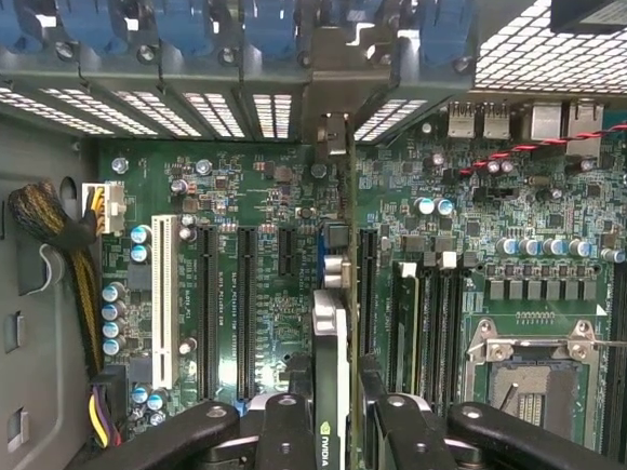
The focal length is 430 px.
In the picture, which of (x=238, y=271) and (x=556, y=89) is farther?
(x=238, y=271)

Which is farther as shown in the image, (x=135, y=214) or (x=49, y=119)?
(x=135, y=214)

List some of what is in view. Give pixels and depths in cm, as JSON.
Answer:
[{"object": "motherboard", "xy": [255, 195], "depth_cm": 22.0}, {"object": "gpu", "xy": [328, 400], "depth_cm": 13.7}]

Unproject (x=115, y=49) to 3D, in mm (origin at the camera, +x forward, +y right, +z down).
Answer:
(103, -49, -46)

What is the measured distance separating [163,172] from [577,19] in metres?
0.183

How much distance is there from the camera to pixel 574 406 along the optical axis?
239mm

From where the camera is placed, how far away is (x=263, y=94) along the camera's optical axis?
0.408 ft

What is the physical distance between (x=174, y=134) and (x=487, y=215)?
0.166 m

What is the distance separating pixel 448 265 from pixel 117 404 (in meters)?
0.177

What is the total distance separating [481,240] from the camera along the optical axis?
229mm

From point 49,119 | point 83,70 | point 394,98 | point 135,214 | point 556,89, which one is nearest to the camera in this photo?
point 83,70

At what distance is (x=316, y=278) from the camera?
0.224 m

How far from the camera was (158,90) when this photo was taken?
0.119 meters

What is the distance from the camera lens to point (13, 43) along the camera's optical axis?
0.098 meters

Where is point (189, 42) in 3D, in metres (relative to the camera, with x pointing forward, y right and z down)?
(0.100, -0.029, -0.046)

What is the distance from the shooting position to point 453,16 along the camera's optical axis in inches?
3.81

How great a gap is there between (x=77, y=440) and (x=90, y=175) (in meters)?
0.132

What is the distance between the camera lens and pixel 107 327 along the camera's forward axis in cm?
21.0
